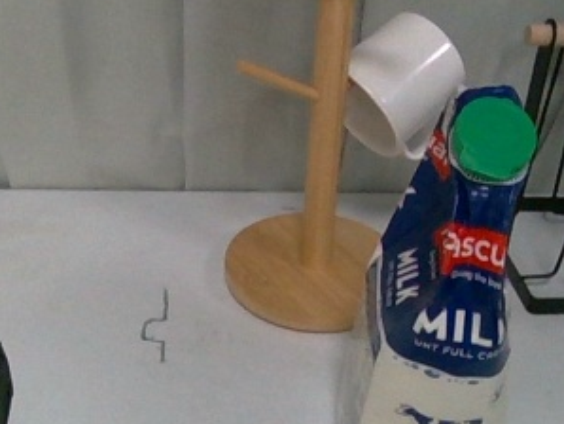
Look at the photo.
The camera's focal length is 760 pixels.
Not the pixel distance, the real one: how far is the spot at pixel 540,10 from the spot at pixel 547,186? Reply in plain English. The distance is about 0.14 meters.
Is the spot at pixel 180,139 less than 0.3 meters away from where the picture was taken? No
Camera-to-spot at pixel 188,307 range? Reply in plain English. The spot at pixel 188,307 sits about 0.50 meters away.
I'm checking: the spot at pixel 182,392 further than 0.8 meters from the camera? No
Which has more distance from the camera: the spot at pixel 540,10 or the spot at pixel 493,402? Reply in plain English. The spot at pixel 540,10 is the more distant one.
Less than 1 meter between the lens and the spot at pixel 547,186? Yes
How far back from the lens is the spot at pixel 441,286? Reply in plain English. Maybe 0.29 meters.
